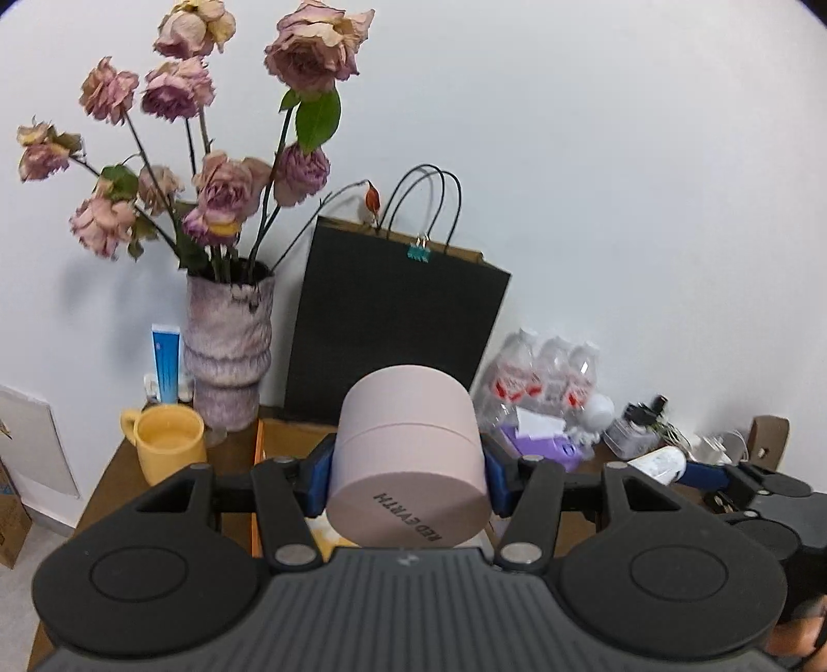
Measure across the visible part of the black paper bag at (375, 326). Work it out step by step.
Actual span ~ 24.7 cm
Edge pixels: (297, 312), (485, 347)
Apparent span = sqrt((485 - 297)**2 + (347 - 312)**2) = 191 px
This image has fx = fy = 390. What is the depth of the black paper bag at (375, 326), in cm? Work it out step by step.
Depth = focal length * actual span / apparent span = 390 * 24.7 / 191 = 50.4 cm
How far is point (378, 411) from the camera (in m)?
0.12
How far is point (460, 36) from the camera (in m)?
0.42
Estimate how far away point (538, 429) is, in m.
0.62
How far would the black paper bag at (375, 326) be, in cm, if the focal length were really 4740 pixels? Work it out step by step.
Depth = focal length * actual span / apparent span = 4740 * 24.7 / 191 = 613.0 cm
